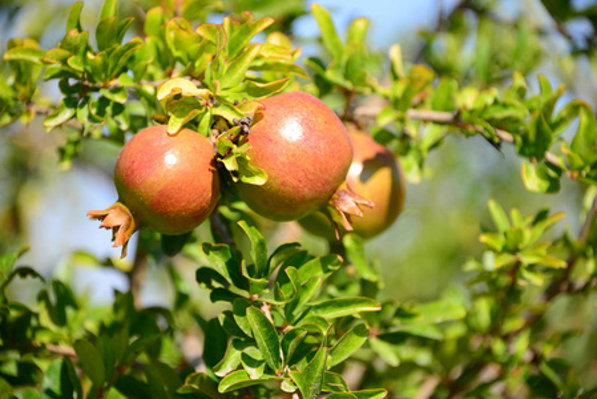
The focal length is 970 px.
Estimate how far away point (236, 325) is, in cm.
59.1
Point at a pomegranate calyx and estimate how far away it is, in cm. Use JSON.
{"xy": [116, 224], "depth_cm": 56.5}
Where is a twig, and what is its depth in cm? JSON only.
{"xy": [451, 120], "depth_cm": 72.9}
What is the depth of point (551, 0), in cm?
88.0
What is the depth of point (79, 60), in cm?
62.8
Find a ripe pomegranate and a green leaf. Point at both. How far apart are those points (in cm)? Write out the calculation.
Ripe pomegranate: at (161, 185), depth ≈ 55.9 cm
Green leaf: at (343, 307), depth ≈ 60.0 cm
Gap across the image ≈ 13.1 cm
Depth gap = 60.0 - 55.9 = 4.1 cm
Distance = √(gap across the image² + depth gap²) = √(13.1² + 4.1²) = 13.7 cm
